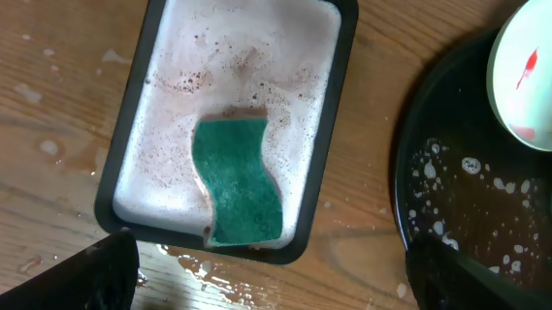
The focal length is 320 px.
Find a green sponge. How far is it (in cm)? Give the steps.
Location: (226, 150)
Opposite edges: (226, 120), (247, 244)
Apparent span = sqrt((247 - 226)^2 + (244 - 120)^2) = 126 px
True span ≈ 11.3 cm
Depth = focal length * true span / apparent span = 320 * 11.3 / 126 = 28.7 cm
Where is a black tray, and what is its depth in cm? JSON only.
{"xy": [450, 120], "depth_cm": 35.2}
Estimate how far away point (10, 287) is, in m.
0.277
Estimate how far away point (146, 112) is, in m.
0.291
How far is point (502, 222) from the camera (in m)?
0.362
